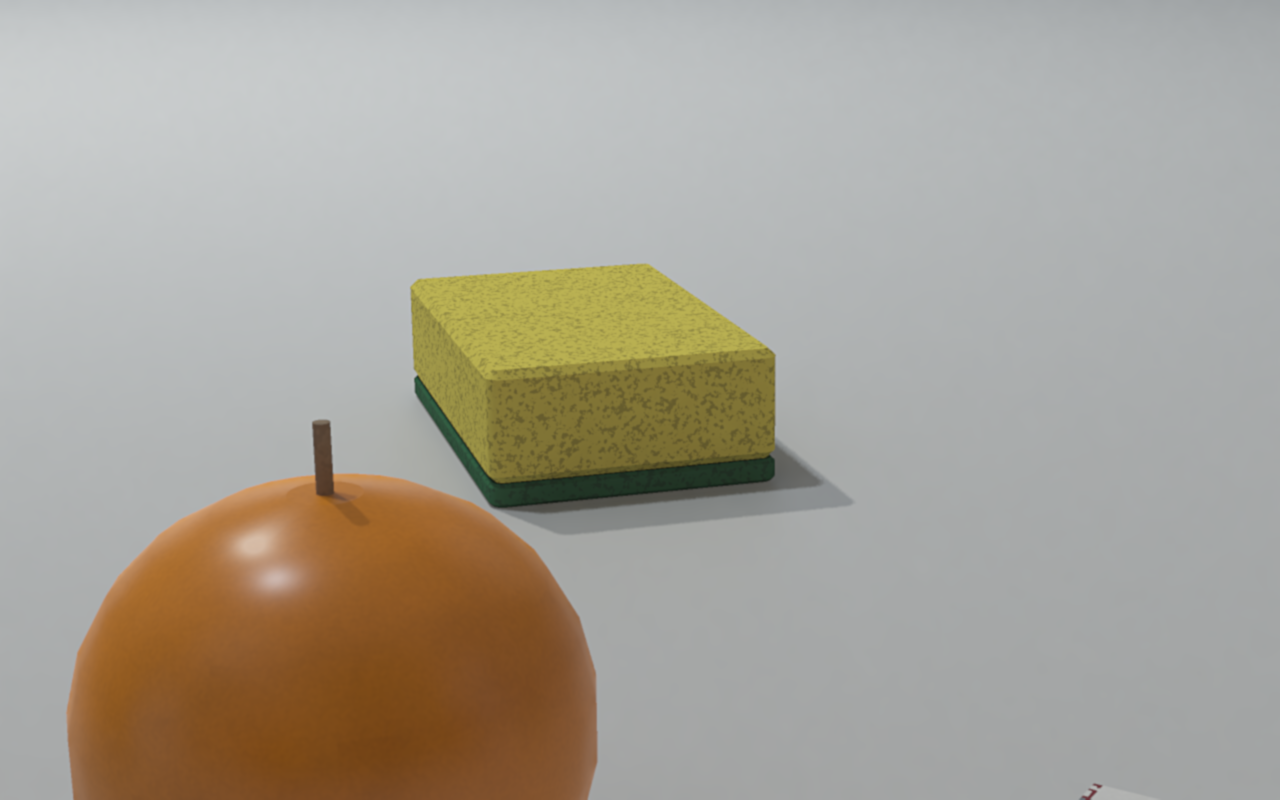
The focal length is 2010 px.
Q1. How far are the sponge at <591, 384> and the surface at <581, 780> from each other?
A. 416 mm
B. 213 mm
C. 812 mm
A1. B

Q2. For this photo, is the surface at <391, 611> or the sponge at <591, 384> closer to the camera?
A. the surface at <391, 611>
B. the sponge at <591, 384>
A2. A

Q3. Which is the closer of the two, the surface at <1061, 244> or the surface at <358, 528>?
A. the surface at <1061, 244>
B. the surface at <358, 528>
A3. B

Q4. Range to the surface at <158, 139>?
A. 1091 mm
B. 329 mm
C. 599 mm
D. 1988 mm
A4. A

